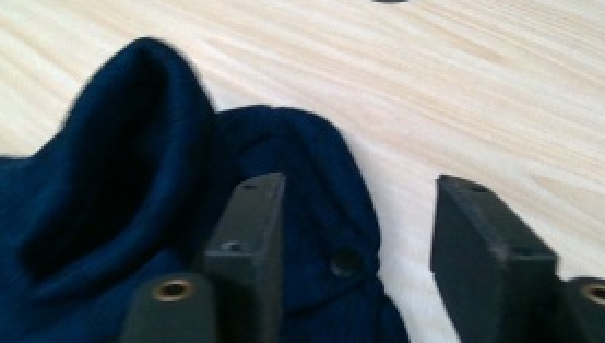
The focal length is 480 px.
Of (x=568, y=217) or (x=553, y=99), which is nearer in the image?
(x=568, y=217)

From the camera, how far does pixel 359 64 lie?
245 mm

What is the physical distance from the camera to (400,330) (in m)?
0.173

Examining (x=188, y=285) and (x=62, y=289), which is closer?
(x=188, y=285)

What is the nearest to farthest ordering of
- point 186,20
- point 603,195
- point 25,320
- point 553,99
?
point 25,320, point 603,195, point 553,99, point 186,20

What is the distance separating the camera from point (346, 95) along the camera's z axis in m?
0.235

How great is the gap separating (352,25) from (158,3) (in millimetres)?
117

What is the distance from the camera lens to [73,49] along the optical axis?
0.273 metres

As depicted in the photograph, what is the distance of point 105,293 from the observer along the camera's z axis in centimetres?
17.6

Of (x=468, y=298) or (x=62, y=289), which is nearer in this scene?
(x=468, y=298)

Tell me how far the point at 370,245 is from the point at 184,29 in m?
0.166

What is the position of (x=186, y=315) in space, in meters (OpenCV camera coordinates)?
(-0.015, 0.018, 0.061)

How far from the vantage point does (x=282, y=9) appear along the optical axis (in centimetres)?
27.1

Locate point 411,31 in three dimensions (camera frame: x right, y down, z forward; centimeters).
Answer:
(5.8, -7.5, 25.3)

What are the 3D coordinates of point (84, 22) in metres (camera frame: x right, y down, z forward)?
(-0.129, -0.088, 0.282)

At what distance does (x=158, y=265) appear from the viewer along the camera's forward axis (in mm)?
177

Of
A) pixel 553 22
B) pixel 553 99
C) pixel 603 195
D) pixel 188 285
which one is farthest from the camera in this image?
pixel 553 22

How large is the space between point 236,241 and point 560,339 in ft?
0.159

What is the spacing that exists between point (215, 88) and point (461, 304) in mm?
189

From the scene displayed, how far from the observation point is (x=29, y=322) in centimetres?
17.3

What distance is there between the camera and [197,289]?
6.5cm

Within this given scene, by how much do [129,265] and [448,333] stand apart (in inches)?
4.78

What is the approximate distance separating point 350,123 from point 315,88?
0.092 ft
